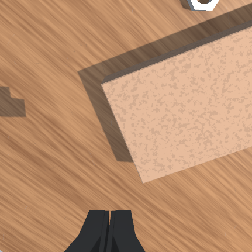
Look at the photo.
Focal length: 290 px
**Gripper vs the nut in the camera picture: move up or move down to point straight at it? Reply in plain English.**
Up, in the camera frame.

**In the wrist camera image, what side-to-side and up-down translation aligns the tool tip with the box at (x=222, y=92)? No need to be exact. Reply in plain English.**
Move 8 cm to the right and 4 cm up.

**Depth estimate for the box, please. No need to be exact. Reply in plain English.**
That's 23 cm.

